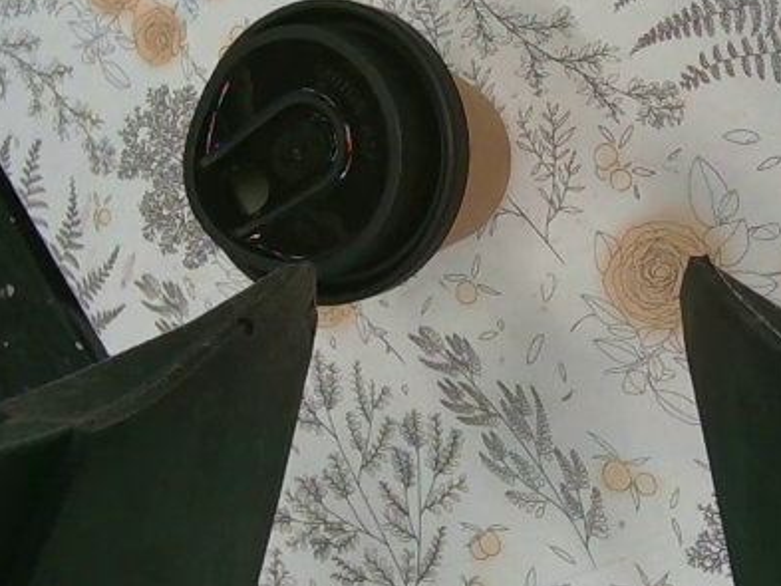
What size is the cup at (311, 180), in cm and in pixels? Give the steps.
Actual span ~ 8.2 cm
Edge pixels: (232, 260), (439, 53)
Span in the image = sqrt((439 - 232)**2 + (260 - 53)**2) = 293 px
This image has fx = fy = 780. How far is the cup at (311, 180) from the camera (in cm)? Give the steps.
Distance = focal length * actual span / span in the image = 780 * 8.2 / 293 = 21.8 cm
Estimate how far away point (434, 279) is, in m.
0.316
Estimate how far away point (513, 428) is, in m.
0.304
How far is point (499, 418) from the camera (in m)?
0.306
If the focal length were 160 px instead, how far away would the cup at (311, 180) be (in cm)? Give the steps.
Distance = focal length * actual span / span in the image = 160 * 8.2 / 293 = 4.5 cm
